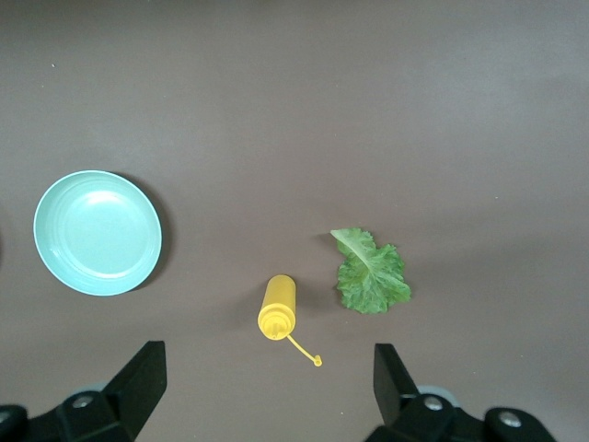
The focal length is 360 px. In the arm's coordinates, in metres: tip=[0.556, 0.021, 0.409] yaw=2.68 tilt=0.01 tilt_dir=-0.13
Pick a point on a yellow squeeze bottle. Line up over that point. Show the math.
Yellow squeeze bottle: pixel (277, 318)
Going straight down, the gripper lands at: (291, 228)
Gap right in the picture ≈ -0.015 m
Gap up in the picture ≈ -0.090 m
Picture right, in the arm's axes = (cos(yaw), sin(yaw)) = (cos(2.68), sin(2.68)) = (-0.895, 0.445)
Picture up, in the arm's axes = (-sin(yaw), cos(yaw)) = (-0.445, -0.895)
Move = gap right · picture right + gap up · picture up = -0.015 · (-0.895, 0.445) + (-0.090) · (-0.445, -0.895) = (0.053, 0.074) m
New position = tip + move = (0.556, 0.021) + (0.053, 0.074) = (0.609, 0.095) m
Distance to move = √(0.053² + 0.074²) = 0.091 m
Lined up already (within 0.02 m)? 0.091 ≥ 0.02, so no
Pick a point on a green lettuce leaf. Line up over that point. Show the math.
Green lettuce leaf: pixel (371, 284)
Going straight down, the gripper lands at: (291, 228)
Gap right in the picture ≈ 0.128 m
Gap up in the picture ≈ -0.089 m
Picture right, in the arm's axes = (cos(yaw), sin(yaw)) = (cos(2.68), sin(2.68)) = (-0.895, 0.445)
Picture up, in the arm's axes = (-sin(yaw), cos(yaw)) = (-0.445, -0.895)
Move = gap right · picture right + gap up · picture up = 0.128 · (-0.895, 0.445) + (-0.089) · (-0.445, -0.895) = (-0.075, 0.137) m
New position = tip + move = (0.556, 0.021) + (-0.075, 0.137) = (0.481, 0.158) m
Distance to move = √((-0.075)² + 0.137²) = 0.156 m
Lined up already (within 0.02 m)? 0.156 ≥ 0.02, so no
